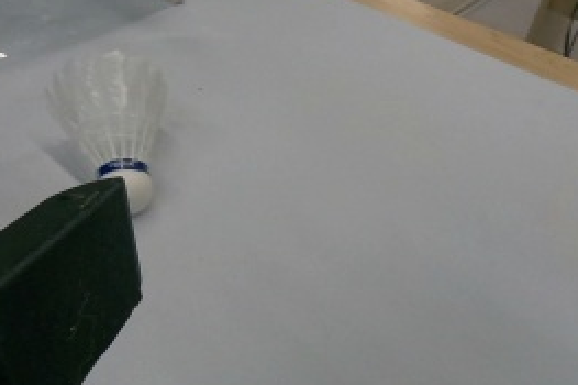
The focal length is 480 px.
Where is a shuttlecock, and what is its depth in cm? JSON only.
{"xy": [115, 115], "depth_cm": 24.4}
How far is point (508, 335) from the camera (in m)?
0.221
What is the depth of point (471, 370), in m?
0.207
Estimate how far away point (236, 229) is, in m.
0.247
